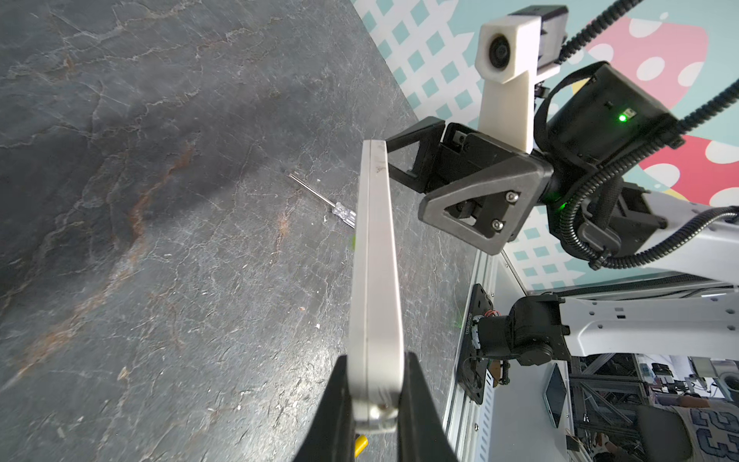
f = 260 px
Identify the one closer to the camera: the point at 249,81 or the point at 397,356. point at 397,356
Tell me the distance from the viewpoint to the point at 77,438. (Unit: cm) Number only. 14.5
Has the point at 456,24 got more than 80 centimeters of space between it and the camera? No
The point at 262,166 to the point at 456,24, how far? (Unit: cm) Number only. 46.6
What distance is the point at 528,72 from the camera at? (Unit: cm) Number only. 16.4
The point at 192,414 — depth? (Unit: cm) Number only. 18.1
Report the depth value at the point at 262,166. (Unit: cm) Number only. 27.3
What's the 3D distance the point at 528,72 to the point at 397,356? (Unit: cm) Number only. 18.0
